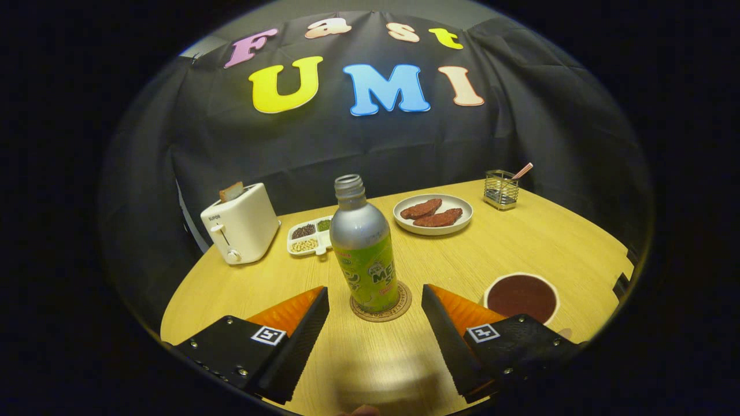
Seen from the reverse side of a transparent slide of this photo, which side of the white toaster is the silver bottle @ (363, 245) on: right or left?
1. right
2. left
2
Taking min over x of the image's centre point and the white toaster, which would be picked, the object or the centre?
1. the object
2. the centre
1
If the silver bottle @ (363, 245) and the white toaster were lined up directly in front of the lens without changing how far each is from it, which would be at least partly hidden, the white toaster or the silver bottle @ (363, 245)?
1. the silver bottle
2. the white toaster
2
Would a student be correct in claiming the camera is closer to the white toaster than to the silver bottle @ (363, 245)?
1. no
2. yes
1
